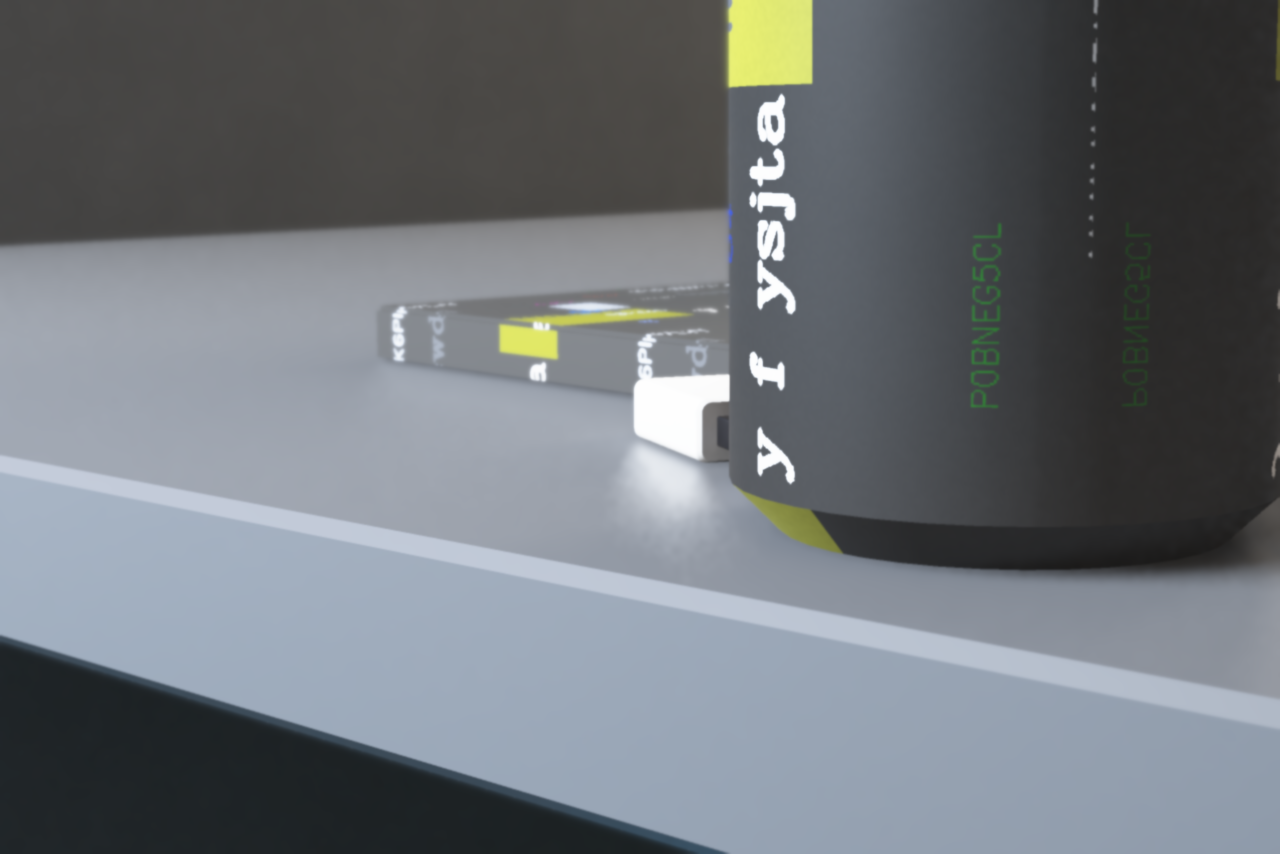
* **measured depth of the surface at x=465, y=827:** 113.6 cm
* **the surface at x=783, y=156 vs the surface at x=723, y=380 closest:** the surface at x=783, y=156
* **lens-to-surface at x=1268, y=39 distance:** 23.6 cm
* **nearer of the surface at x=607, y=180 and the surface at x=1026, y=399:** the surface at x=1026, y=399
